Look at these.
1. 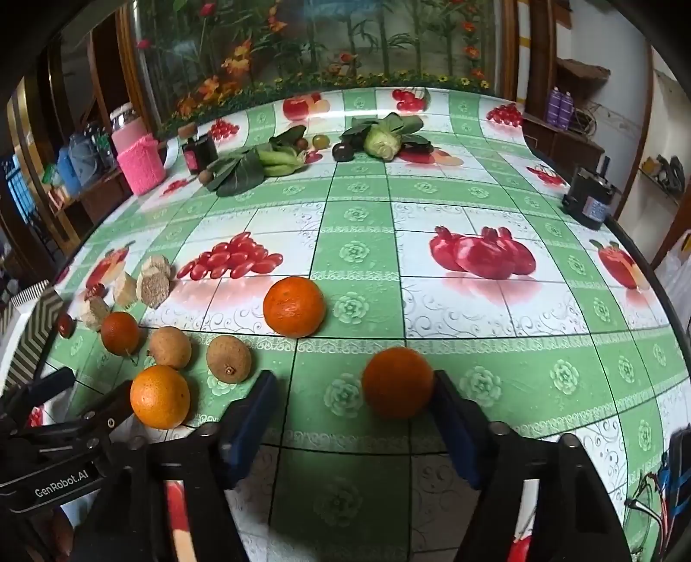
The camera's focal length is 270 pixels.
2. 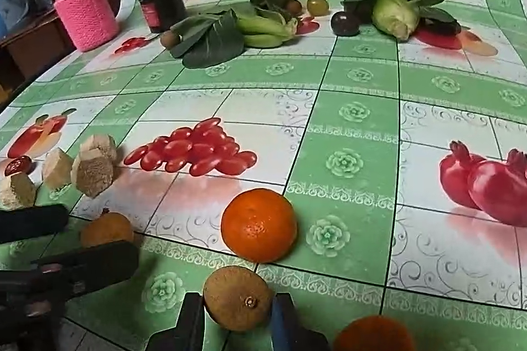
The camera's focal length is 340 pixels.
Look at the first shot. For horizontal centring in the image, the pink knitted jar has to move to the right.
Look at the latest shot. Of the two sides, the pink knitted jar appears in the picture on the left.
